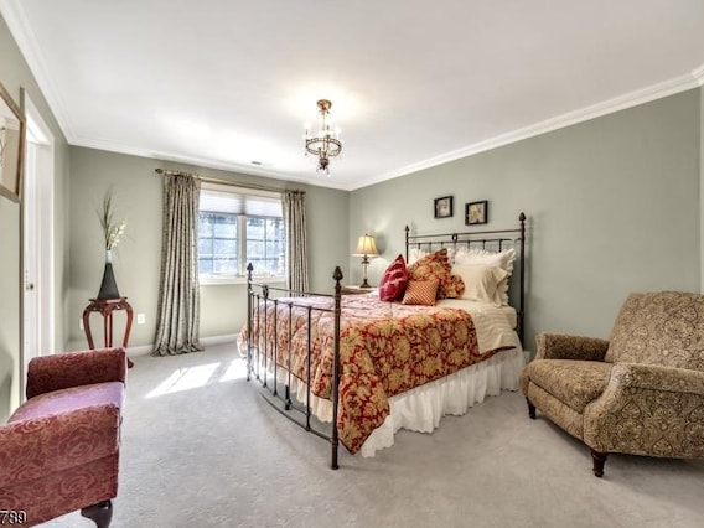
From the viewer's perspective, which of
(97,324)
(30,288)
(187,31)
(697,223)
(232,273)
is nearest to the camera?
(187,31)

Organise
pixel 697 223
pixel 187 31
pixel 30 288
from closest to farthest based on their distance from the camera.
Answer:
1. pixel 187 31
2. pixel 697 223
3. pixel 30 288

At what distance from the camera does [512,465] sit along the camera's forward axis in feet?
6.20

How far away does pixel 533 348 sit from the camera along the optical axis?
3232 mm

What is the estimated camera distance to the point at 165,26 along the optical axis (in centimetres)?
183

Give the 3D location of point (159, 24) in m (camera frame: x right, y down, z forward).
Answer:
(-1.07, -1.33, 1.81)

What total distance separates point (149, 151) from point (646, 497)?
5242 millimetres

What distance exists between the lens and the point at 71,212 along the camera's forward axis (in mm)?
3595

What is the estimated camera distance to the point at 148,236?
4023 millimetres

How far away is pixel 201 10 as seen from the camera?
171cm

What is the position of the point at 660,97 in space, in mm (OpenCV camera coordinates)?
(2324, -1256, 2421)

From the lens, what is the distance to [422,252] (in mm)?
4021

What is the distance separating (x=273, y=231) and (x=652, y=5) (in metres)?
4.42

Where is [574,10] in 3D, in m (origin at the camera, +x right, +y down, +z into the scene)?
(1.16, -1.31, 1.67)

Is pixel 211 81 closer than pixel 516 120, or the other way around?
pixel 211 81

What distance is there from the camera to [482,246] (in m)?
3.70

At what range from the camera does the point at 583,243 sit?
2856mm

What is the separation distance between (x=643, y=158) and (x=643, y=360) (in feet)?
5.13

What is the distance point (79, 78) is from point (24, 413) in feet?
7.48

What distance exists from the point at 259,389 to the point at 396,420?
1362 mm

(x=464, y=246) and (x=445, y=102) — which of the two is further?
(x=464, y=246)

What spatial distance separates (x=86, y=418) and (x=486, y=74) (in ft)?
9.50

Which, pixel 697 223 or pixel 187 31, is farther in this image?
pixel 697 223
